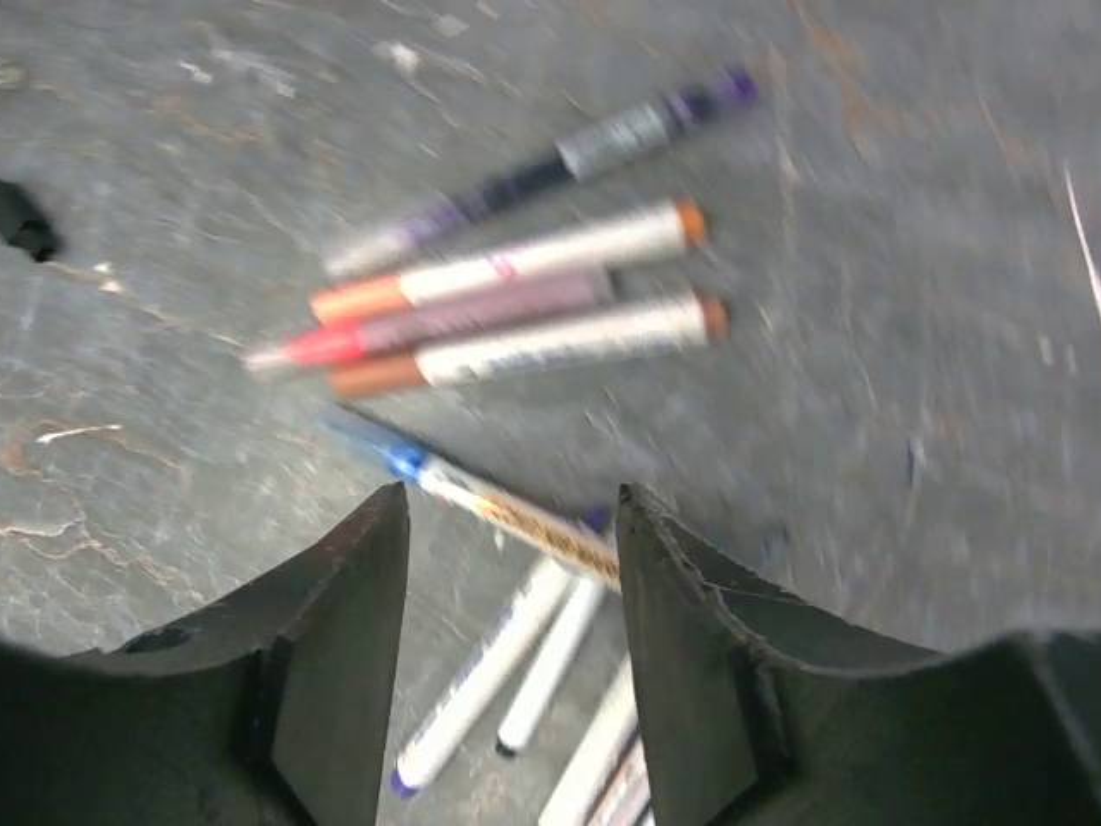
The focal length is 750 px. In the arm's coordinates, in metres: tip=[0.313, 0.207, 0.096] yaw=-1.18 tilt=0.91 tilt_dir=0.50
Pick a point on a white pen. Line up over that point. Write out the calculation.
White pen: pixel (587, 592)
Going straight down, the gripper lands at: (555, 472)
Error right in the image ≈ 0.011 m
Error up in the image ≈ -0.036 m
Image right, in the arm's axes = (cos(yaw), sin(yaw)) = (cos(-1.18), sin(-1.18)) = (0.381, -0.925)
Image up, in the arm's axes = (-sin(yaw), cos(yaw)) = (0.925, 0.381)
Move = error right · image right + error up · image up = 0.011 · (0.381, -0.925) + (-0.036) · (0.925, 0.381) = (-0.029, -0.024) m
Target = tip + move = (0.313, 0.207) + (-0.029, -0.024) = (0.284, 0.183) m
Length of the move = √((-0.029)² + (-0.024)²) = 0.038 m
Already lined up (within 0.02 m)? 0.038 ≥ 0.02, so no
